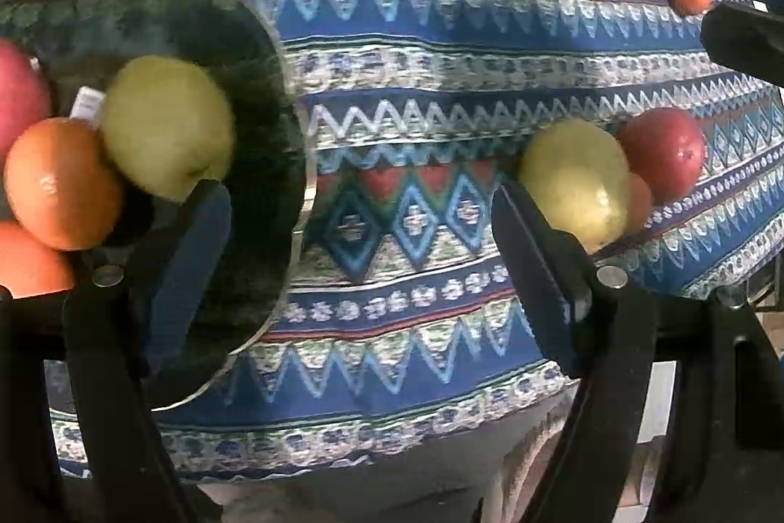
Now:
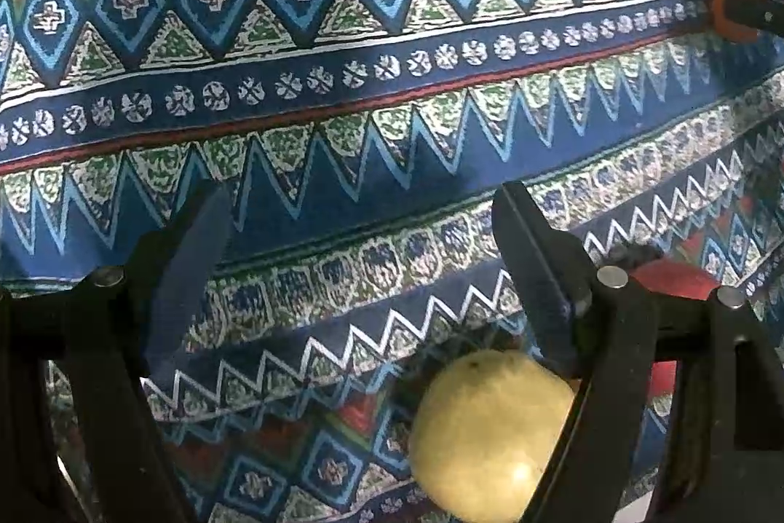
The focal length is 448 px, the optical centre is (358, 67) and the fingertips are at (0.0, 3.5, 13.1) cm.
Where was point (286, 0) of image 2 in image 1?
out of view
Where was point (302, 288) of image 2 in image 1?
[453, 69]
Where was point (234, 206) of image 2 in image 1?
[420, 12]
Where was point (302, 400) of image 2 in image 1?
[450, 149]
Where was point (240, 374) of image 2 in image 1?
[418, 115]
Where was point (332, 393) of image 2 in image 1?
[467, 147]
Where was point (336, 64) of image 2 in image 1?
out of view
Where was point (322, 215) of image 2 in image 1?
[462, 32]
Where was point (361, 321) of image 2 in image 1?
[482, 102]
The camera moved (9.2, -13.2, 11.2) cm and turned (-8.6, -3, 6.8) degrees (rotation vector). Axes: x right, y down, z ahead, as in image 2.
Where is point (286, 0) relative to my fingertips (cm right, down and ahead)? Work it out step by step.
In image 1: out of view, so can't triangulate
Depth ≈ 17.8 cm
Right of the camera = (x - centre x) · depth / focal length = (286 - 358) · 17.8 / 448 = -2.9 cm
Down from the camera = (y - centre y) · depth / focal length = (0 - 67) · 17.8 / 448 = -2.7 cm
From the fingertips = (right, down, depth) - fingertips = (-2.9, -2.7, 17.8) - (0.0, 3.5, 13.1) = (-2.9, -6.2, 4.7) cm
Between the fingers? no
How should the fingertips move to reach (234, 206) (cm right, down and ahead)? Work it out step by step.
In image 1: (420, 12)
Lens distortion: small
Corrected for the turn = (420, 12) rotated by (8.6, 3, -6.8) degrees = (435, -67)
Parallax in y = -67 - 206 = -273 px
Pixels from centre = -67 - 67 = -134 px
Depth = (focal length · move down - pixels from centre · move ahead) / parallax = (448 · (-13.2) - (-134) · 11.2) / (-273) = (-5913.6 - (-1500.8)) / (-273) = -4412.8 / (-273) = 16.2 cm
Right of the camera ≈ -4.8 cm
Down from the camera ≈ 5.3 cm
From the fingertips = (right, down, depth) - fingertips = (-4.8, 5.3, 16.2) - (0.0, 3.5, 13.1) = (-4.8, 1.8, 3.1) cm
Between the fingers? no
